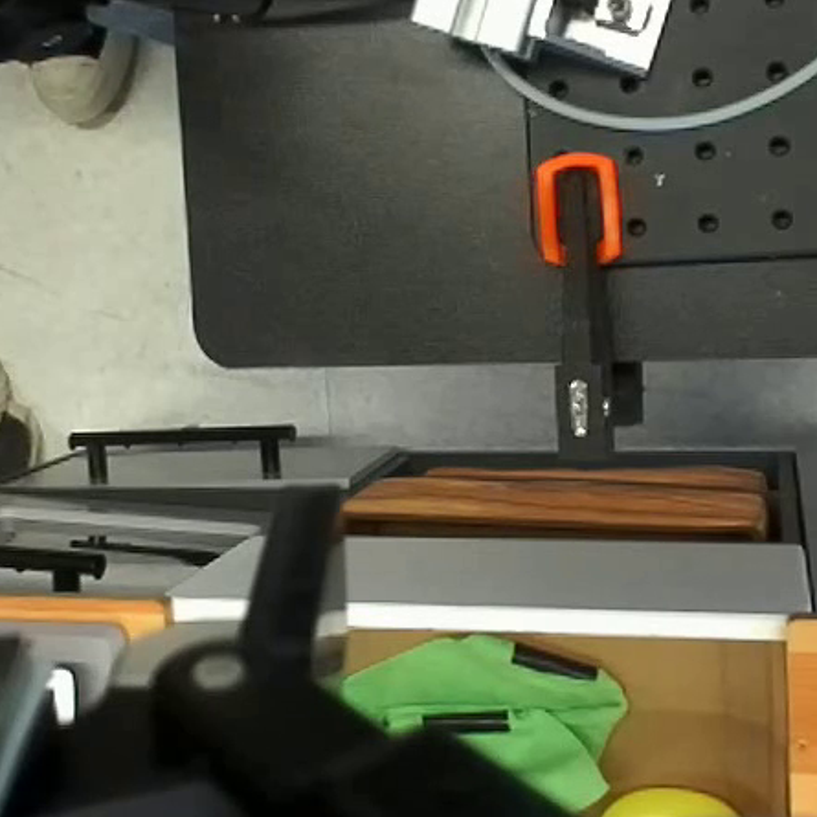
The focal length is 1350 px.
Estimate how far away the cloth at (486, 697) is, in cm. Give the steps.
Real size ≈ 13.4 cm
Endpoints: (394, 657), (604, 748)
Size in the image = sqrt((604 - 394)^2 + (748 - 657)^2) = 229 px
Distance = focal length * real size / size in the image = 1350 * 13.4 / 229 = 79.0 cm
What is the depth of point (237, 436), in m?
1.210
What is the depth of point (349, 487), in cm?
111.6
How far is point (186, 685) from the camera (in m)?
0.110
